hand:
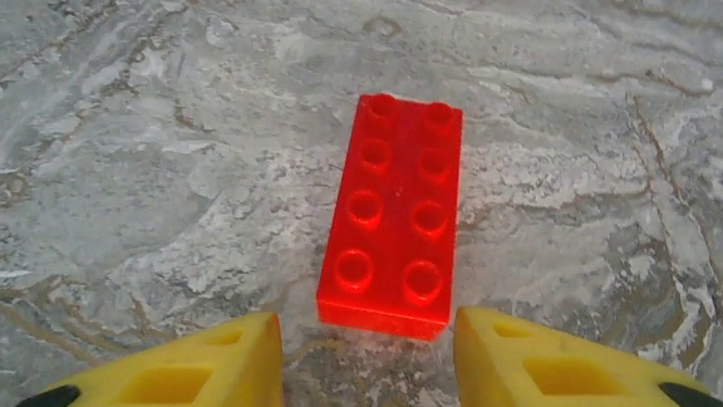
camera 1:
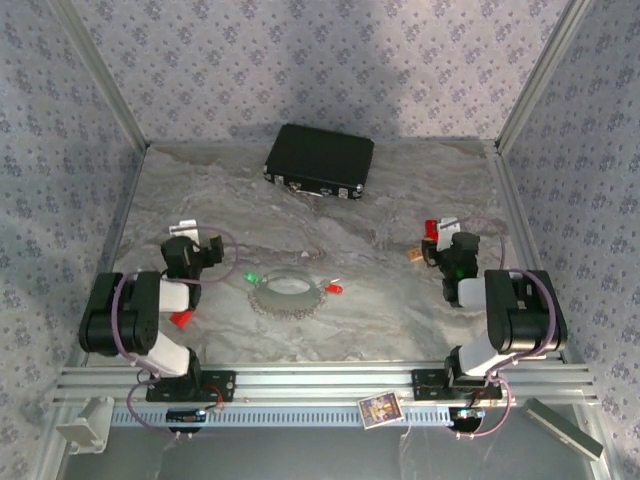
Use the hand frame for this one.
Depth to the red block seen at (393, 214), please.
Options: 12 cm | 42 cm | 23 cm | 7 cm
12 cm
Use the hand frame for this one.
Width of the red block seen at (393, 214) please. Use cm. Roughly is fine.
3 cm
